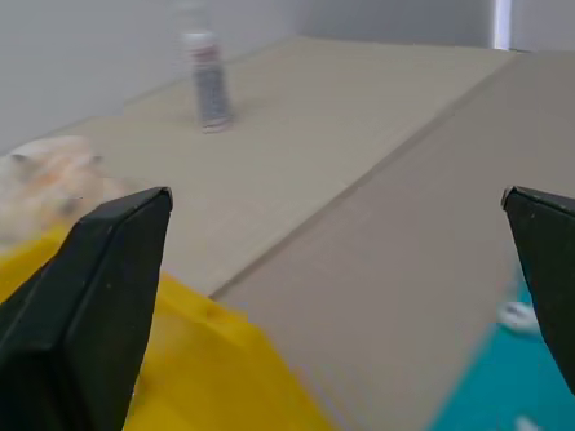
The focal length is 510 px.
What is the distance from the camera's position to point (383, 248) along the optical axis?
329 millimetres

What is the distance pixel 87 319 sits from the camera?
64mm

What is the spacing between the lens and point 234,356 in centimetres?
17.0

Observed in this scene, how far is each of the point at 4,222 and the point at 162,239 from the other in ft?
0.980

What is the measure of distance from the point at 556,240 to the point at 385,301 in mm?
203

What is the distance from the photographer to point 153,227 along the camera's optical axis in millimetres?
90

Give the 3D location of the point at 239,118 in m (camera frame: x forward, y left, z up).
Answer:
(0.572, 0.055, 0.111)

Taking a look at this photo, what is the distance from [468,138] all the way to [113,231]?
430 mm

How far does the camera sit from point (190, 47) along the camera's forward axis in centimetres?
51.8

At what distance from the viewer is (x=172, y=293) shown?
0.191 metres

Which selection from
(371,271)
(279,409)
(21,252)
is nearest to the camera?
(279,409)

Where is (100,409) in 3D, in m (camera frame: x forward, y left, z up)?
(0.068, 0.025, -0.026)

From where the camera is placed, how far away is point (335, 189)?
0.405m

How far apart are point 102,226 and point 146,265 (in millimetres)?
13

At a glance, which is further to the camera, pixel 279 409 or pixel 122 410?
pixel 279 409

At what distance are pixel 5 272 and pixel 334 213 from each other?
0.717 ft

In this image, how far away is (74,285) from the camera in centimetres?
6.5

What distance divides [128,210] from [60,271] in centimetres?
1.7

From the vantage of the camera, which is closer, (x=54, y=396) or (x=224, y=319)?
(x=54, y=396)

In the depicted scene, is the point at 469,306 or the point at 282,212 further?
the point at 282,212

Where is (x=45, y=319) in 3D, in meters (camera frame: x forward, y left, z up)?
(0.061, 0.029, -0.012)

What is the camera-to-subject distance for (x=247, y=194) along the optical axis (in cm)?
41.4

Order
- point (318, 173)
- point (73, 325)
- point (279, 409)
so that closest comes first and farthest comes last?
point (73, 325) < point (279, 409) < point (318, 173)
